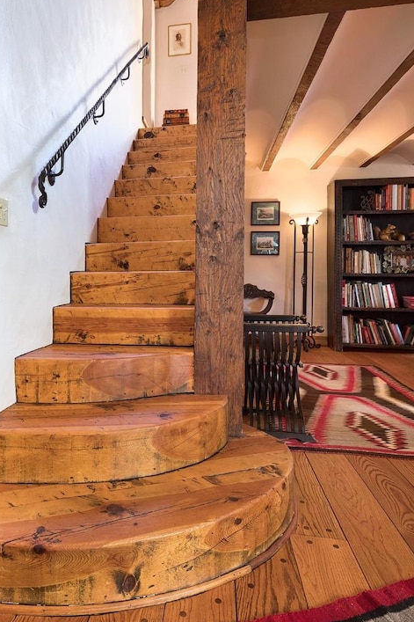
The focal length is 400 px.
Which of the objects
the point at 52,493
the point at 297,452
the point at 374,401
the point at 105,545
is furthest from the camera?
the point at 374,401

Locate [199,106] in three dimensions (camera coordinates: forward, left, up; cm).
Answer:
(158, 3, 85)

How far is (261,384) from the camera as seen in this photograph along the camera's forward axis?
2375mm

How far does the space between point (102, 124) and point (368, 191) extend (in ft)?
11.1

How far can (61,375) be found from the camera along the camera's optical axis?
5.14ft

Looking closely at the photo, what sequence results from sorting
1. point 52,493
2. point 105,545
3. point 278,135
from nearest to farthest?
point 105,545
point 52,493
point 278,135

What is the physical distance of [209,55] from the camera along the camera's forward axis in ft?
5.10

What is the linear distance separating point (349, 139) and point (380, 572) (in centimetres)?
403

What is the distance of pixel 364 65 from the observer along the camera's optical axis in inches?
107

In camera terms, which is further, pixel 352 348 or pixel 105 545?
pixel 352 348

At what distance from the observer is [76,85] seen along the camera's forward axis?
2.27 metres

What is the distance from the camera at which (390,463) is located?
1940mm

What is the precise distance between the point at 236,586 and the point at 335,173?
4.75 m

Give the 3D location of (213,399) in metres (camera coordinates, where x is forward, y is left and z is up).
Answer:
(1.61, -0.02, -0.35)

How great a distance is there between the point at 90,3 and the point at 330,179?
3384 mm

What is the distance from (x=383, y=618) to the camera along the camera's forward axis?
3.54ft

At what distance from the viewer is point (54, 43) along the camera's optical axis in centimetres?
192

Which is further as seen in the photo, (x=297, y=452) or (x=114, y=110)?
(x=114, y=110)

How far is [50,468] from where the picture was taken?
1303 millimetres

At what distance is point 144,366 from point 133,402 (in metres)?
0.15

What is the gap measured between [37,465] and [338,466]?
131 centimetres

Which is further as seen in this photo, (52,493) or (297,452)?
(297,452)

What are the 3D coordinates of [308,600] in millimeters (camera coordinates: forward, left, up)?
(1127, -267, -768)
